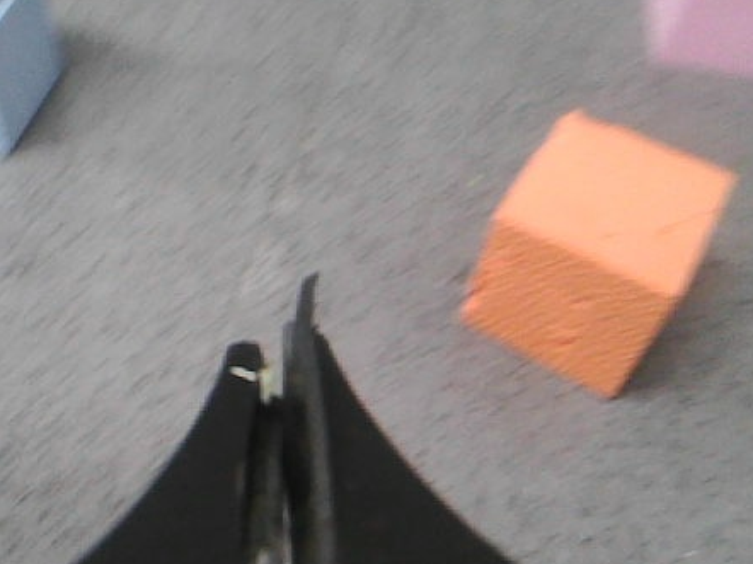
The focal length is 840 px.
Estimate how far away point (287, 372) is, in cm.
10.1
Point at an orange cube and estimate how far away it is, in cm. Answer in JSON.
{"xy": [600, 232], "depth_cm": 26.8}
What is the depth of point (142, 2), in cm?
45.1
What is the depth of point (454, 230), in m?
0.346
